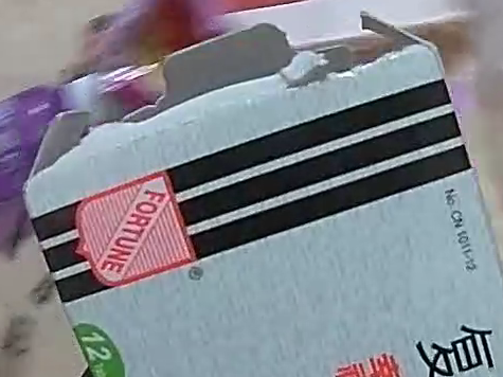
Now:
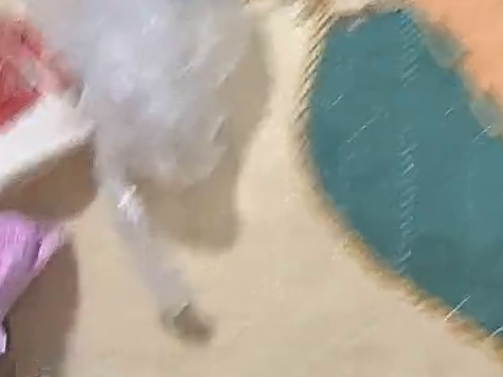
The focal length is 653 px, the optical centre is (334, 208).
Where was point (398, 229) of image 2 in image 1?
out of view
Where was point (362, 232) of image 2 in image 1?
out of view
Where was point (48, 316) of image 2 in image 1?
hidden
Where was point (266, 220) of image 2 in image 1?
out of view
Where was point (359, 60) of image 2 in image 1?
out of view
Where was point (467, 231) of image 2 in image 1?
out of view
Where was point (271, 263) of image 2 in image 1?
out of view
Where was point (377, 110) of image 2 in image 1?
out of view
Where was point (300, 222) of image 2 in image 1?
out of view
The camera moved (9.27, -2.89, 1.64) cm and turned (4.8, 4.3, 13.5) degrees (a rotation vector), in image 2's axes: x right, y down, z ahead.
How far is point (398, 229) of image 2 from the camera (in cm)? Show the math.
In image 1: out of view, so can't triangulate
Estimated depth ~ 19.0 cm
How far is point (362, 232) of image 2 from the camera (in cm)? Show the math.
In image 1: out of view, so can't triangulate
Estimated depth ~ 19.1 cm
